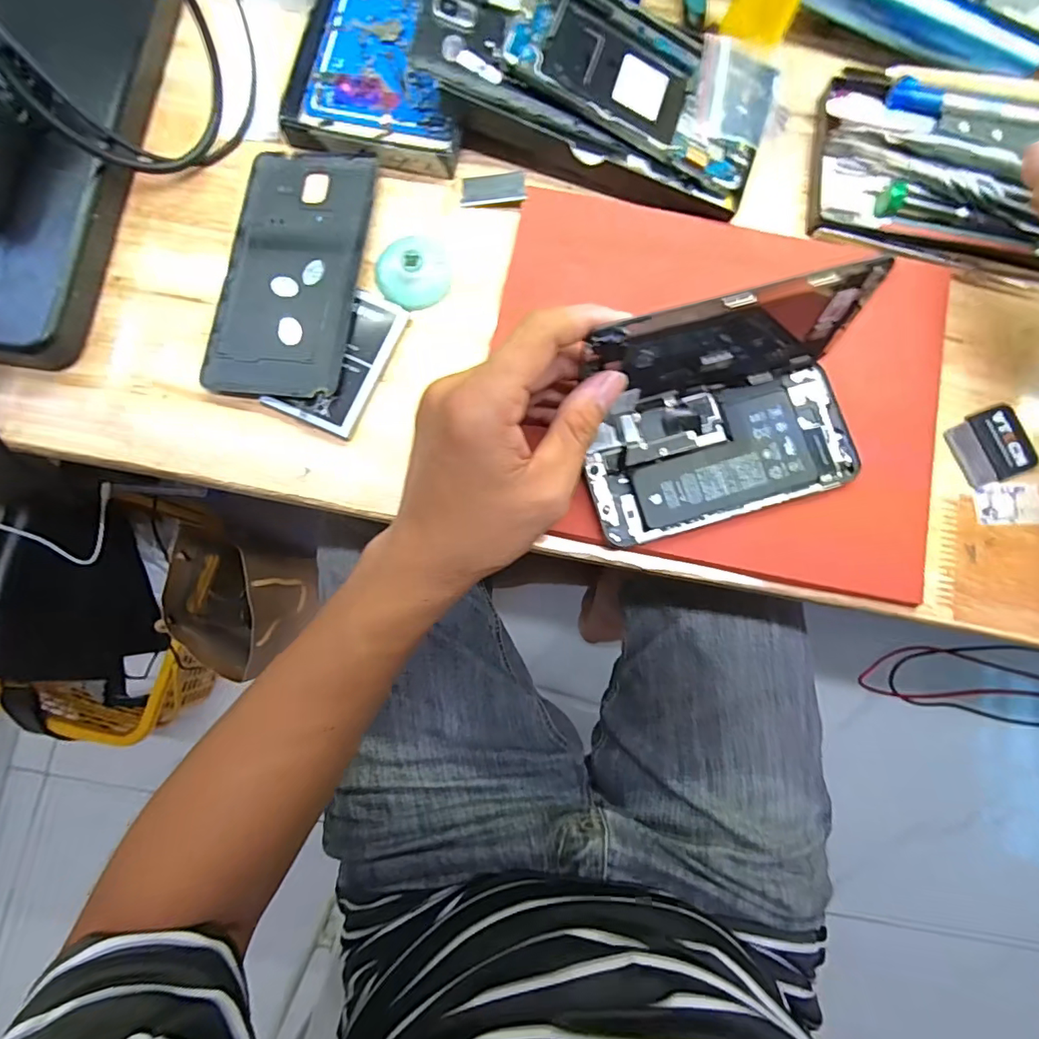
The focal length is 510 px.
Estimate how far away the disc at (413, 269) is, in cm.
28.5
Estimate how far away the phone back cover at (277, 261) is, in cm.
28.4
